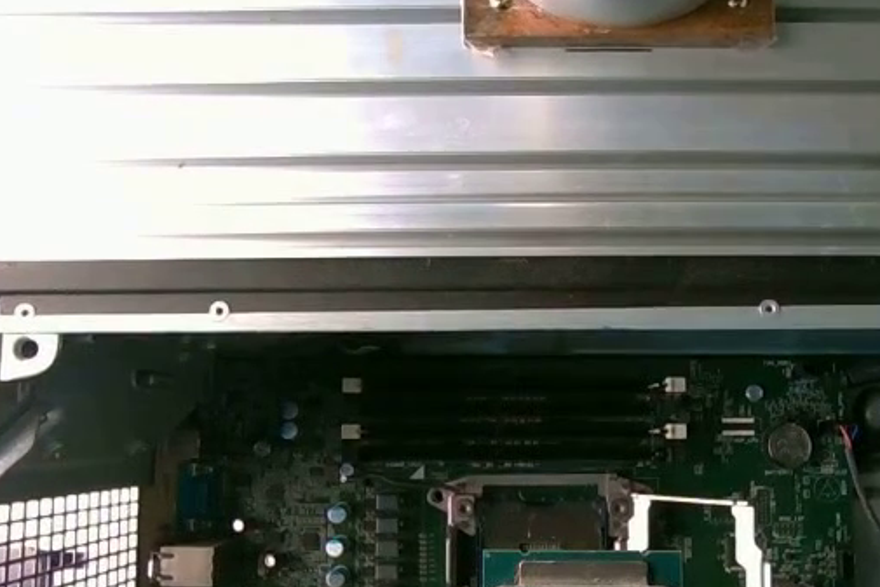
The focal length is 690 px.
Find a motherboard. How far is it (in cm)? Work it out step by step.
Position in the image: (358, 483)
Edge pixels: (176, 534), (851, 544)
Span in the image = sqrt((851 - 176)**2 + (544 - 534)**2) = 675 px
Actual span ~ 30.3 cm
Depth = focal length * actual span / span in the image = 690 * 30.3 / 675 = 31.0 cm
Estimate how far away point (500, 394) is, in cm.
31.8
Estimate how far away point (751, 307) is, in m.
0.171
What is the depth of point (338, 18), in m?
0.356
